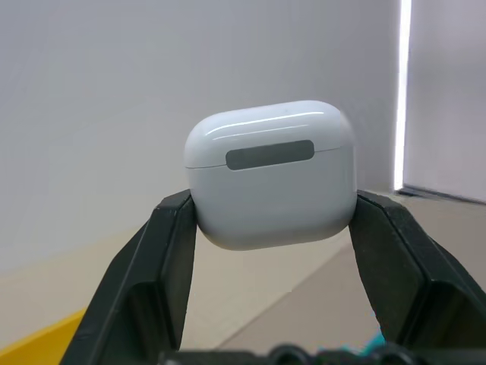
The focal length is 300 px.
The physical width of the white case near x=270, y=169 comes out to 4.8cm.
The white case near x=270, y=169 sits 8.4cm from the camera.
